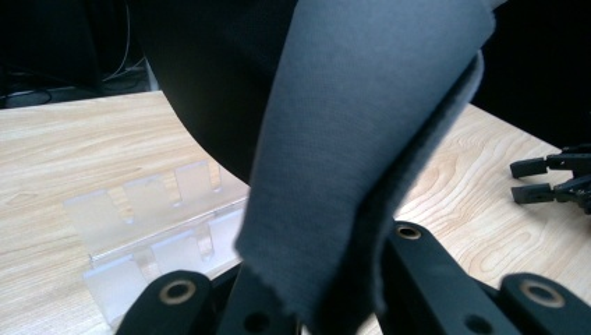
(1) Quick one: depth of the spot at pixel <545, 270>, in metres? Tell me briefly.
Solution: From the lens, the spot at pixel <545, 270> is about 0.387 metres away.
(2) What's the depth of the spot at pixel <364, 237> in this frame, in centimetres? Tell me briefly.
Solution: The distance from the camera to the spot at pixel <364, 237> is 6.9 centimetres.
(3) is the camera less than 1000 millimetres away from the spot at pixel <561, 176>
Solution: Yes.
